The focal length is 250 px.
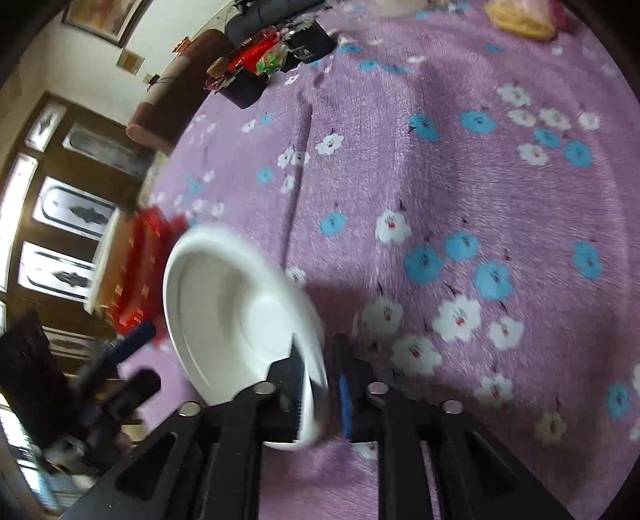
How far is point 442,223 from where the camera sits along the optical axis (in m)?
0.122

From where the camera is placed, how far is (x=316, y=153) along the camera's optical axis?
0.615ft

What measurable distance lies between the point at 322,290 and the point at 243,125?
0.867 feet

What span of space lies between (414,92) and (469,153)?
0.244 ft

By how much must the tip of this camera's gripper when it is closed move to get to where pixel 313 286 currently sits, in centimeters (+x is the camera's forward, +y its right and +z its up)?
(3.2, -0.3, 3.0)

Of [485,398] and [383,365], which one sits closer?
[485,398]

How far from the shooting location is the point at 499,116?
0.105 meters

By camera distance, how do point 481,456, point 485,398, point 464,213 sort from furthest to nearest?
point 464,213, point 485,398, point 481,456

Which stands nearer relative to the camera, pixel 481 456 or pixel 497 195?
pixel 481 456

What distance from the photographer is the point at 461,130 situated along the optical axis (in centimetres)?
12.1

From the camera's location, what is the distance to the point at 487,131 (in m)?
0.111

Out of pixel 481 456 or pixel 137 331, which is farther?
pixel 137 331

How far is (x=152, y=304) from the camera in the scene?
25.2 centimetres

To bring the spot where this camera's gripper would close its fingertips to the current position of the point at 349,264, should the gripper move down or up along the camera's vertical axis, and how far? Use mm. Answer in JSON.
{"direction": "up", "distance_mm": 43}

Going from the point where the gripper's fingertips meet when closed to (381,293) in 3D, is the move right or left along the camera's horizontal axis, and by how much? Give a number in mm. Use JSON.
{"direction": "right", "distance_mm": 35}

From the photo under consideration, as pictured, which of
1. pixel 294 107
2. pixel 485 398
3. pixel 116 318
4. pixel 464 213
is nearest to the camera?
pixel 485 398

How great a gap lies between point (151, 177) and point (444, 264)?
8.964 feet

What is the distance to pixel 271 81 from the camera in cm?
28.1

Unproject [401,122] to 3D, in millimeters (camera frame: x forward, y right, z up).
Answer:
(145, 61, 111)

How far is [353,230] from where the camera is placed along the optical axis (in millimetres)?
153

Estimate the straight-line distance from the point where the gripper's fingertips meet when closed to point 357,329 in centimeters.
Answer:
2.5

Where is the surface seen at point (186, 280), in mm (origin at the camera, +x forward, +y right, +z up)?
(151, -88, -3)

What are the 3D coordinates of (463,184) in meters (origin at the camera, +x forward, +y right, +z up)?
(0.118, 0.085, 0.053)

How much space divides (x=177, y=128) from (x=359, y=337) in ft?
4.933

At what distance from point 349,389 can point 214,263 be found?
0.114 meters

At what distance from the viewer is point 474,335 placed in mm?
101

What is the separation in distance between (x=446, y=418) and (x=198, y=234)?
134 millimetres
